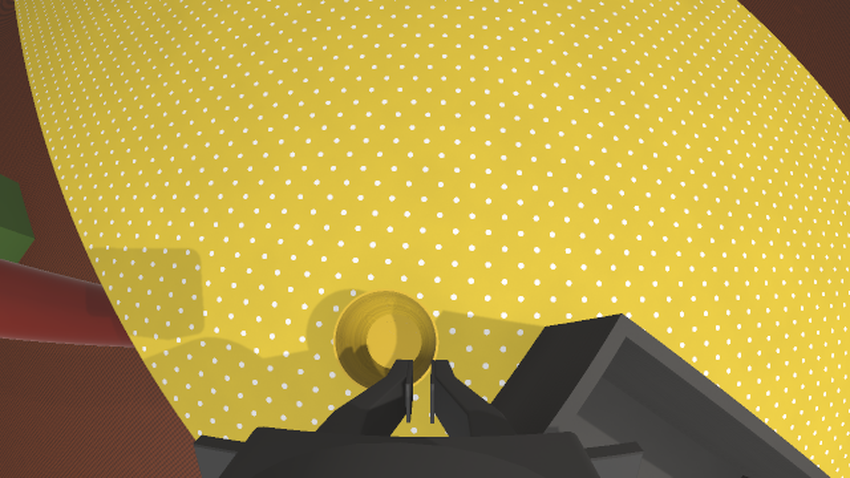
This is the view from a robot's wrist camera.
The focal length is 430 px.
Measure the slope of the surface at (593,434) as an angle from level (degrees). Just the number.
0
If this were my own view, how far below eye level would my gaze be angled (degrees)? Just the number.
76
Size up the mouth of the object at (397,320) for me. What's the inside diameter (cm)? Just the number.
4.8
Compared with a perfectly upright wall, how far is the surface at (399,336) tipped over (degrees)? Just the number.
90
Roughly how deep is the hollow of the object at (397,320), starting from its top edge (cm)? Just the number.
3.9
